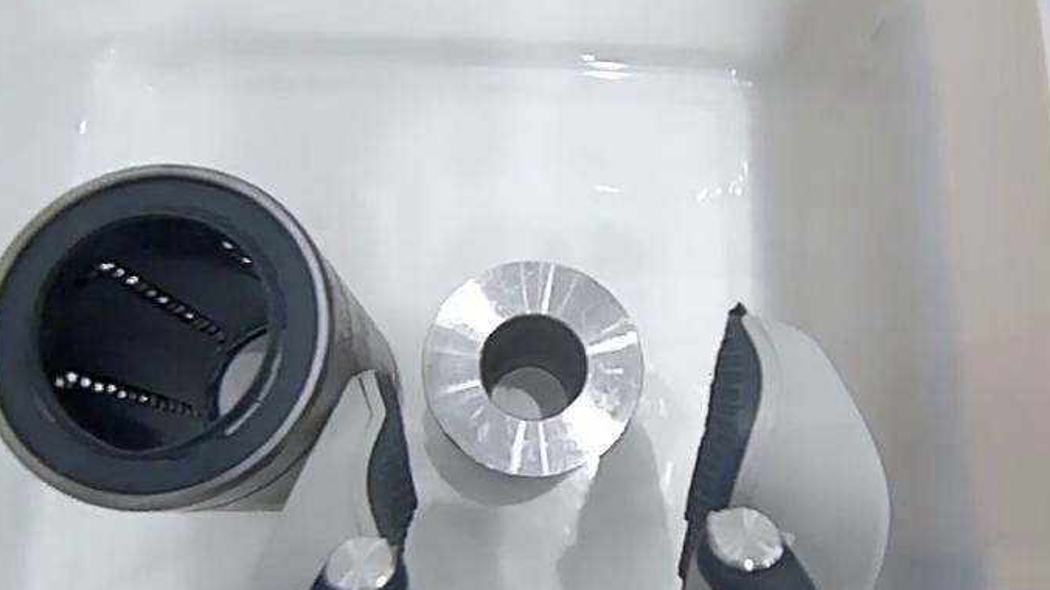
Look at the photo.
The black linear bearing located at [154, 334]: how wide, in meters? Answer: 0.054 m
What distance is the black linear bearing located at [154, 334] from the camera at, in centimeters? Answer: 13.5 cm
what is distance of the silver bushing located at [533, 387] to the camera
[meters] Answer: 0.141 m
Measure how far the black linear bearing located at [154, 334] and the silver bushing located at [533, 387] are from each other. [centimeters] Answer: 7.0 cm
